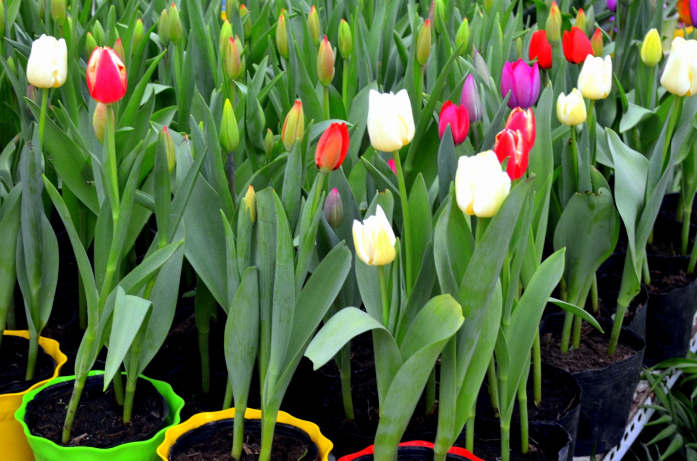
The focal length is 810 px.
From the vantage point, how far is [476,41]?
4.36 feet

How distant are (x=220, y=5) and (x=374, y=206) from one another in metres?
0.85

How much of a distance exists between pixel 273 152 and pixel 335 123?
28 cm

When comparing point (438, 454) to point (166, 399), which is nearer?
point (438, 454)

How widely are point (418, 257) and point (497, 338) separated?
0.11 meters

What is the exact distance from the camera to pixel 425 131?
92 cm

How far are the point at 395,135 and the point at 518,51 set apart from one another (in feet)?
2.28

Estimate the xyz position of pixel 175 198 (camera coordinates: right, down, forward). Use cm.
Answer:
(-16, -3, 76)

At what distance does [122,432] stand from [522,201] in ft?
1.54

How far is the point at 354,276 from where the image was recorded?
33.2 inches

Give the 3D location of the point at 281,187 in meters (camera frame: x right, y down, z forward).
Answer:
(-0.08, -0.05, 0.91)

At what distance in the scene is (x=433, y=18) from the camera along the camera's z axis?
4.15 ft

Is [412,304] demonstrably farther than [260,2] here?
No

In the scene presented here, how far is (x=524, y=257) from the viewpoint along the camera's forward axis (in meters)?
0.83

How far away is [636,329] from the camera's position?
1184mm

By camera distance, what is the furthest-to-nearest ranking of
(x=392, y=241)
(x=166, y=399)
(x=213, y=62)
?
(x=213, y=62), (x=166, y=399), (x=392, y=241)

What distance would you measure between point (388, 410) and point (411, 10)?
0.92 meters

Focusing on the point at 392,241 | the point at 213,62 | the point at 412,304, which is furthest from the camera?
the point at 213,62

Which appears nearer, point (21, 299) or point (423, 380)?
point (423, 380)

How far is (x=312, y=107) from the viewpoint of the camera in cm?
102

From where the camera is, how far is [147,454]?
0.78 meters

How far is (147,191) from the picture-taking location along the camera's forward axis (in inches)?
36.9

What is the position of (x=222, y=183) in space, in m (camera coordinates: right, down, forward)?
(-0.13, -0.05, 0.82)
